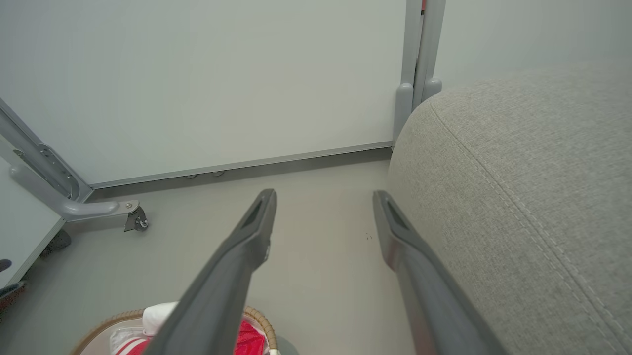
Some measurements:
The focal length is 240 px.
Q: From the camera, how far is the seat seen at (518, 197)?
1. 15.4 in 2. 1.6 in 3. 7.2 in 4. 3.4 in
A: 3
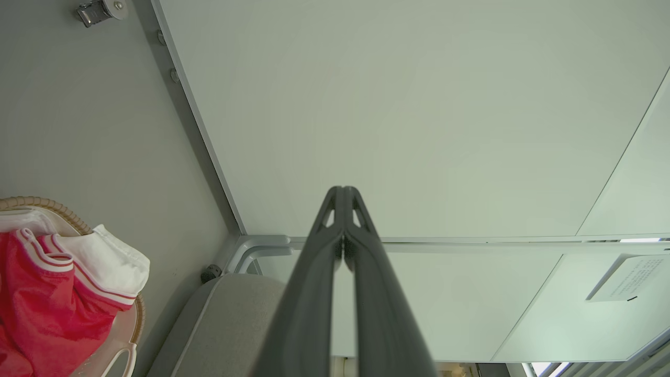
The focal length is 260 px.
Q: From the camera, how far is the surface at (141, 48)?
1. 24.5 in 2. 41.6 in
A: 1
